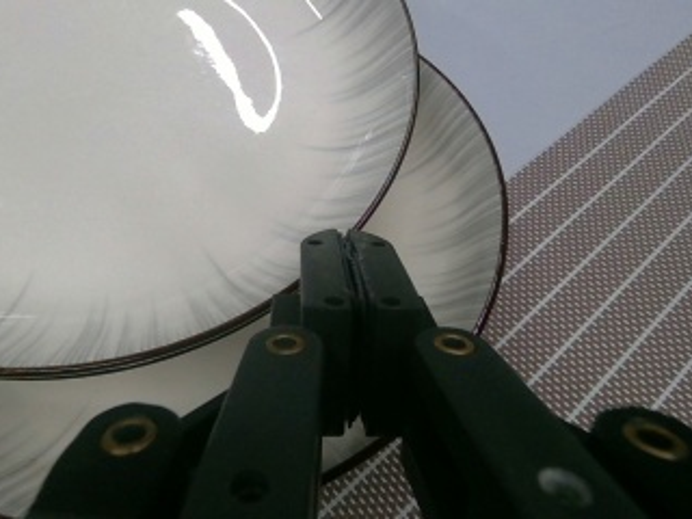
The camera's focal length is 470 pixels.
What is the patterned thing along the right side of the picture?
It is a brown woven-looking mat with white stripes.
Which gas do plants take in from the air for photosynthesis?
Plants take in carbon dioxide for photosynthesis.
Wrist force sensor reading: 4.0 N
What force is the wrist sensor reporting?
The wrist sensor is reporting 4.0 N.
What distance separates point (290, 37) from the camera?
18.6 cm
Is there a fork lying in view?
No, there isn't.
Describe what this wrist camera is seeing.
A black gripper with brass-coloured rings at its joints reaches in from the bottom of the picture. Beyond it are two pale, glossy plates with dark rims and grey streaks, one overlapping the other. A brown mat with white stripes and a plain pale surface are visible to the right.
